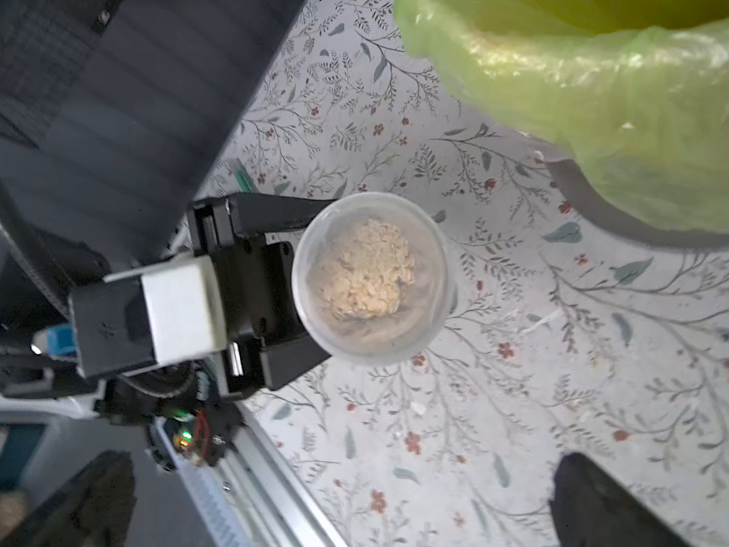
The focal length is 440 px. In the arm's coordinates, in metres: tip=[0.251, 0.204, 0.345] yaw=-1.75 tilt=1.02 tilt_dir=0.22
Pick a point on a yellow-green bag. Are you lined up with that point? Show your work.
Yellow-green bag: at (688, 46)
Going straight down, the gripper lands at: (571, 463)
Offset right in the picture ~ 0.091 m
Offset up in the picture ~ 0.109 m
Picture right, in the arm's axes = (cos(yaw), sin(yaw)) = (cos(-1.75), sin(-1.75)) = (-0.178, -0.984)
Picture up, in the arm's axes = (-sin(yaw), cos(yaw)) = (0.984, -0.178)
Move = offset right * picture right + offset up * picture up = 0.091 * (-0.178, -0.984) + 0.109 * (0.984, -0.178) = (0.091, -0.109) m
Goal = tip + move = (0.251, 0.204) + (0.091, -0.109) = (0.342, 0.095) m
Distance to move = sqrt(0.091**2 + (-0.109)**2) = 0.142 m
Lined up (within 0.02 m)? 0.142 >= 0.02, so no
